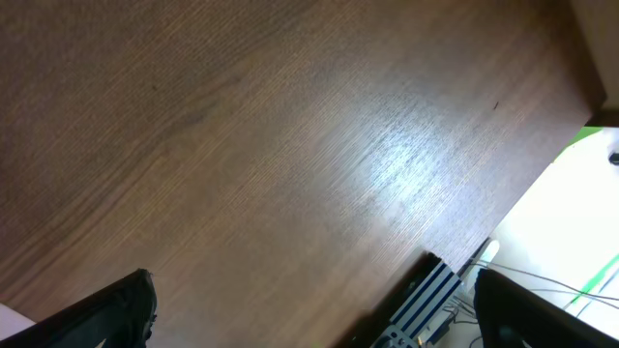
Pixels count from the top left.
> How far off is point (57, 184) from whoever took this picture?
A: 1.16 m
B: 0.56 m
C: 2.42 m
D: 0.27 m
D
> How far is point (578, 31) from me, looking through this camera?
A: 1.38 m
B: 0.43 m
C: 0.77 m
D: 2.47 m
B
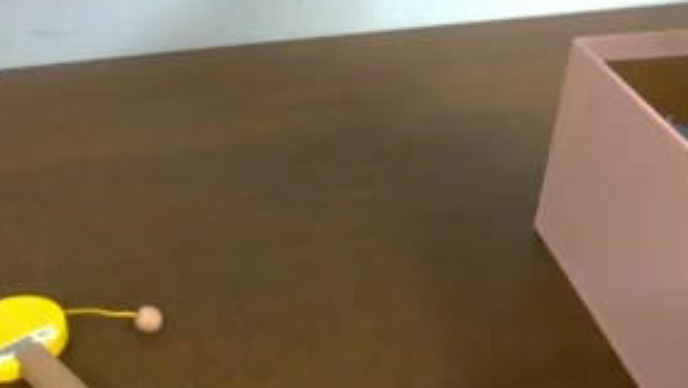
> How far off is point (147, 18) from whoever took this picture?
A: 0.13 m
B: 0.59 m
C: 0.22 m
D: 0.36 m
B
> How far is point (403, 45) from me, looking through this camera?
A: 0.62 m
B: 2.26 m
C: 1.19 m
A
